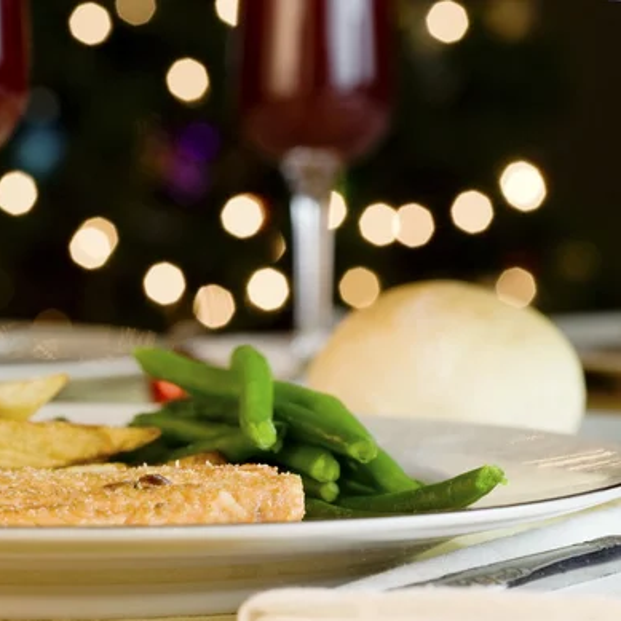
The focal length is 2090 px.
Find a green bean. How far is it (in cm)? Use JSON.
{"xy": [284, 399], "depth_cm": 55.3}
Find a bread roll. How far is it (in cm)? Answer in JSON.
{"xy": [452, 361], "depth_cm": 66.8}
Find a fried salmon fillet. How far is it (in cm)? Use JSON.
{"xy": [11, 492], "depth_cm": 44.6}
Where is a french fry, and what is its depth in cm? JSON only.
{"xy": [11, 439], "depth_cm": 51.7}
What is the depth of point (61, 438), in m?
0.520
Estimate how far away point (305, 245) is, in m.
0.962
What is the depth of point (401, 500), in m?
0.505
